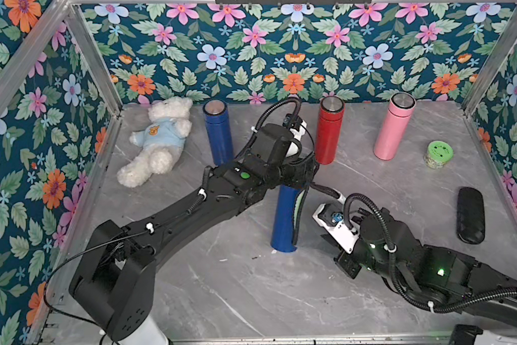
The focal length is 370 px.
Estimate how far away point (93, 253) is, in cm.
44.9
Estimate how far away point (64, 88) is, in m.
0.999
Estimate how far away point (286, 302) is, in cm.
84.5
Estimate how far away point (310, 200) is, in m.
0.719
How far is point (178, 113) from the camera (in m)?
1.091
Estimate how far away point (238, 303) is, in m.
0.844
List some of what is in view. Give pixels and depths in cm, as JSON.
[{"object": "pink thermos", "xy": [402, 104], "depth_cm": 93.3}, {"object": "green round lid container", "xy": [438, 153], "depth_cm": 104.5}]
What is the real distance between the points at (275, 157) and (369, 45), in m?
0.603
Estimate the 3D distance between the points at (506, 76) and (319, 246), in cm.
78.8
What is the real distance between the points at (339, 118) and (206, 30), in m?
0.454
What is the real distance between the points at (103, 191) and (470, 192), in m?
1.011
